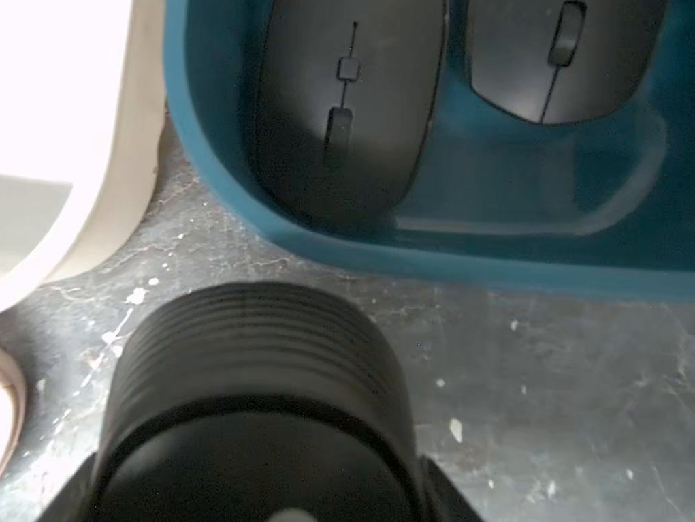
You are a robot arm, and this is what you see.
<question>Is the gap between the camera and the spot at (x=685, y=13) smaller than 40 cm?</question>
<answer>Yes</answer>
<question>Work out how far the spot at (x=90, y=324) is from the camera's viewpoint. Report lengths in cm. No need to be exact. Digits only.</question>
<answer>16</answer>
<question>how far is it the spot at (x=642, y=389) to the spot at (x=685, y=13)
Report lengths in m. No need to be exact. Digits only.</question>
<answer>0.11</answer>
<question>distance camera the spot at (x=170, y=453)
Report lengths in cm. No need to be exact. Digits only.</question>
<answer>6</answer>
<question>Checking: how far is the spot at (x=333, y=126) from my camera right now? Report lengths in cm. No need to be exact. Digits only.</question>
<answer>14</answer>
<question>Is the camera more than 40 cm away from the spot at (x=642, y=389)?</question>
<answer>No</answer>
